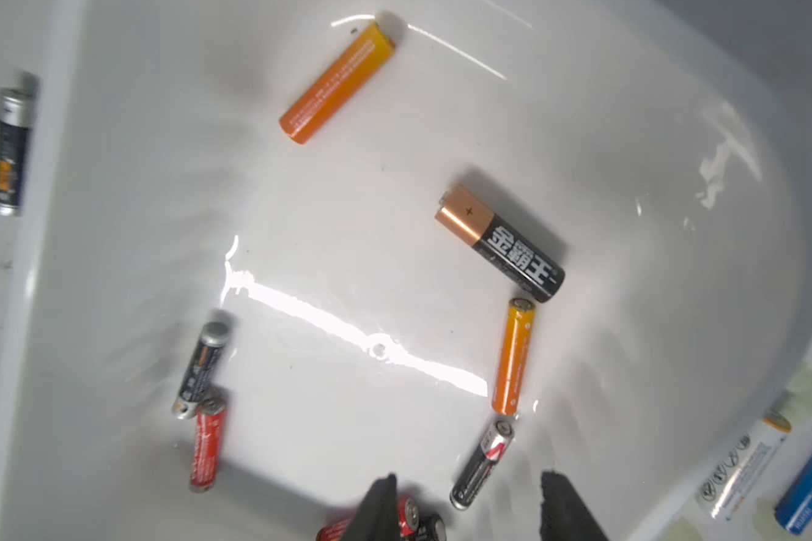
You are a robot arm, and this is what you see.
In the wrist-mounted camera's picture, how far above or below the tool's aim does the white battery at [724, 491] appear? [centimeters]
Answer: Down by 7.1 cm
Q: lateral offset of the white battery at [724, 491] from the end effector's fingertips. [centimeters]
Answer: Right by 11.1 cm
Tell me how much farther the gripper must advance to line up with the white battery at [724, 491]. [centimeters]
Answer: 5.1 cm
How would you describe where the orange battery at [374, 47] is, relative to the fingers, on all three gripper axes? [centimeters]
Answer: Left by 2.7 cm / up by 8.5 cm / forward by 7.8 cm
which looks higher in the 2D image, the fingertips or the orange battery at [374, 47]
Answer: The orange battery at [374, 47]
